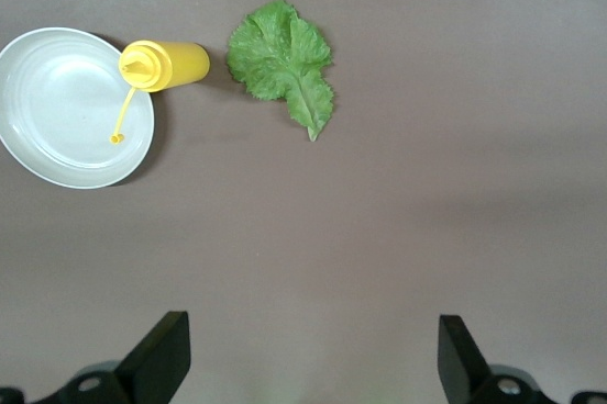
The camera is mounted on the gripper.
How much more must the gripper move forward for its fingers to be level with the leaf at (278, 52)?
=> The approach depth from the fingertips to the leaf at (278, 52) is about 0.372 m.
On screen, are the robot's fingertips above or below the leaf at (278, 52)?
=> In the picture, the robot's fingertips are below the leaf at (278, 52).
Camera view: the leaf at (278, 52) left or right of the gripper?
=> To grasp the leaf at (278, 52), the jaws have to slide left.
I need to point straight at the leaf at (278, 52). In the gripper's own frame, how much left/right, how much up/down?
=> To center the leaf at (278, 52) on the tool axis, the gripper moves 0.067 m left and 0.160 m up.
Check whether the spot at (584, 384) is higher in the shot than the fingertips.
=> No.
